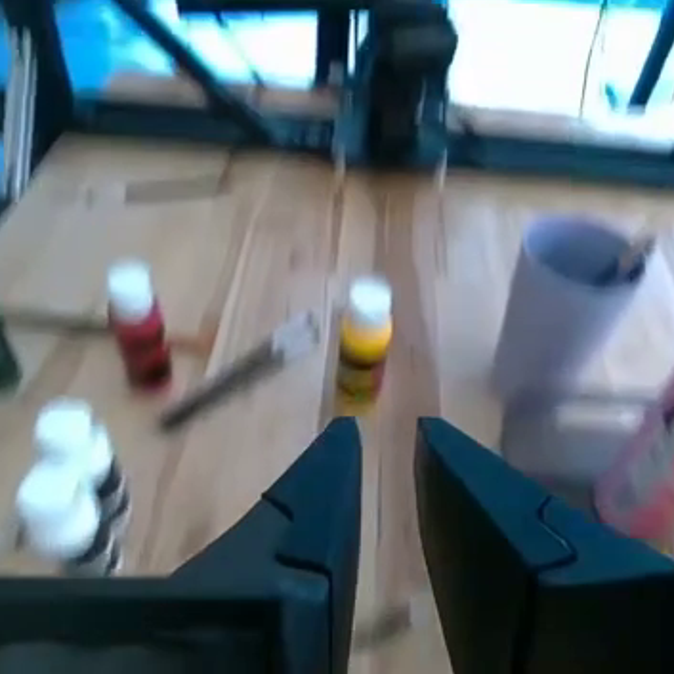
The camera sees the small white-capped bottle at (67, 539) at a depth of 29.4 cm.
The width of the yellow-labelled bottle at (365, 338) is 3.3 cm.
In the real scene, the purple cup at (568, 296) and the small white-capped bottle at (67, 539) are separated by 29.4 cm, point to point.
